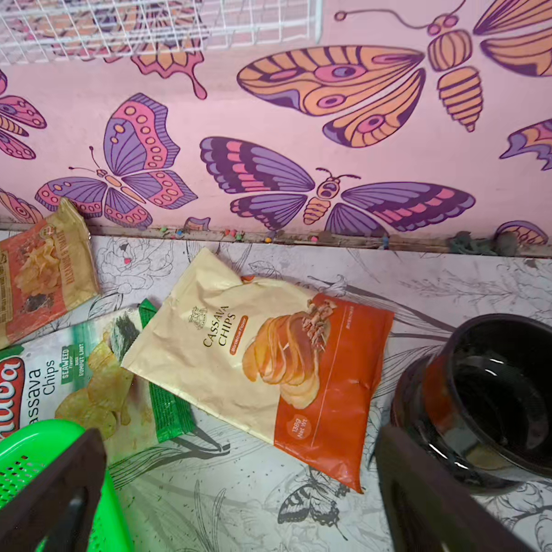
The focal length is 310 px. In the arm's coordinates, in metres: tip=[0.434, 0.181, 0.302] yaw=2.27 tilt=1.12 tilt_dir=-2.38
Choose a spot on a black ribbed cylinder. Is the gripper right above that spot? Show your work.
Black ribbed cylinder: pixel (509, 401)
Going straight down, the gripper lands at: (275, 503)
Gap right in the image ≈ 0.183 m
Gap up in the image ≈ 0.053 m
Image right, in the arm's axes = (cos(yaw), sin(yaw)) = (cos(2.27), sin(2.27)) = (-0.644, 0.765)
Image up, in the arm's axes = (-sin(yaw), cos(yaw)) = (-0.765, -0.644)
Move = gap right · image right + gap up · image up = 0.183 · (-0.644, 0.765) + 0.053 · (-0.765, -0.644) = (-0.158, 0.106) m
Goal = tip + move = (0.434, 0.181) + (-0.158, 0.106) = (0.276, 0.287) m
Length of the move = √((-0.158)² + 0.106²) = 0.190 m
Lined up (within 0.02 m)? 0.190 ≥ 0.02, so no
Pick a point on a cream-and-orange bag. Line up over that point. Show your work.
Cream-and-orange bag: pixel (261, 364)
Going straight down, the gripper lands at: (275, 503)
Gap right in the image ≈ -0.008 m
Gap up in the image ≈ 0.130 m
Image right, in the arm's axes = (cos(yaw), sin(yaw)) = (cos(2.27), sin(2.27)) = (-0.644, 0.765)
Image up, in the arm's axes = (-sin(yaw), cos(yaw)) = (-0.765, -0.644)
Move = gap right · image right + gap up · image up = -0.008 · (-0.644, 0.765) + 0.130 · (-0.765, -0.644) = (-0.094, -0.090) m
Goal = tip + move = (0.434, 0.181) + (-0.094, -0.090) = (0.340, 0.091) m
Length of the move = √((-0.094)² + (-0.090)²) = 0.130 m
Lined up to begin with (within 0.02 m)? 0.130 ≥ 0.02, so no
